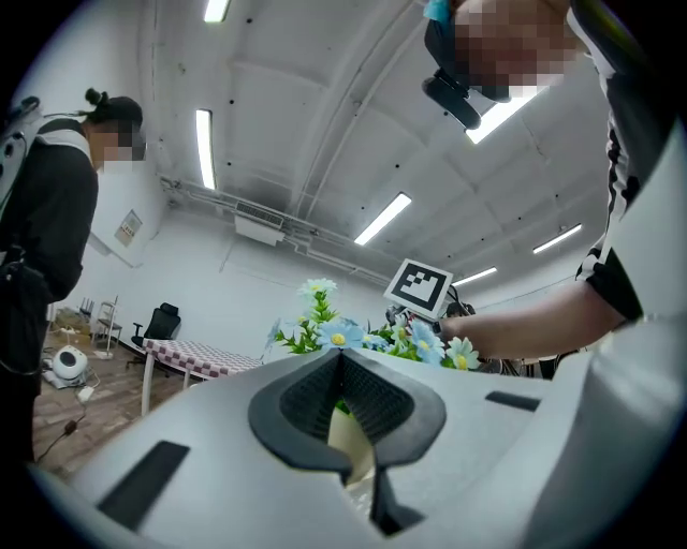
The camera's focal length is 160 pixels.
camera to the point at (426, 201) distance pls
It's about 272.2 centimetres away.
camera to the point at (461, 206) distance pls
It's about 266.4 centimetres away.
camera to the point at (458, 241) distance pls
It's about 355.6 centimetres away.
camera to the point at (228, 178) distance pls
It's about 234.1 centimetres away.
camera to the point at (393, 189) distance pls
It's about 260.6 centimetres away.
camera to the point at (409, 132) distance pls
It's about 168.7 centimetres away.
